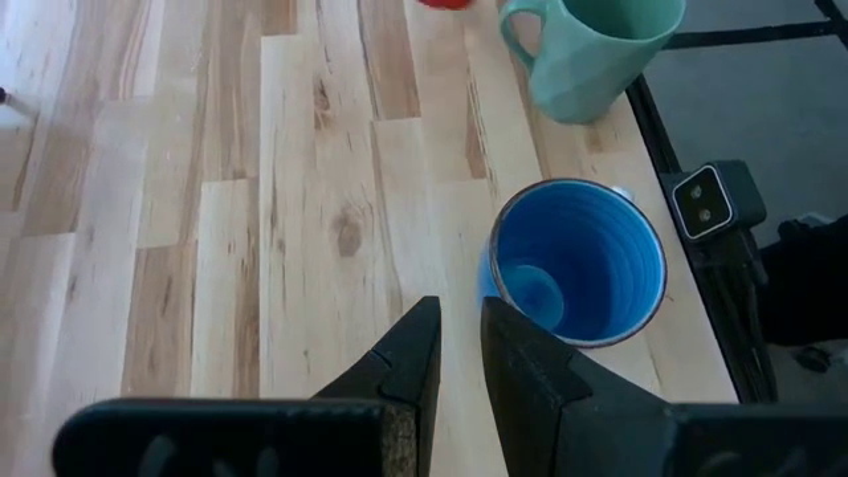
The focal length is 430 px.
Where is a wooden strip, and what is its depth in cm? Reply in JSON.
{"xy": [225, 349], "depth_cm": 28.5}
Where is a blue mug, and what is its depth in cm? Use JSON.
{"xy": [573, 260], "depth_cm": 27.8}
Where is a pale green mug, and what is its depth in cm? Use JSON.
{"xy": [570, 73], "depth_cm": 31.0}
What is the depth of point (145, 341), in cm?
28.5
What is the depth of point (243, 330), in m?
0.290
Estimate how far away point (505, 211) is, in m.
0.216
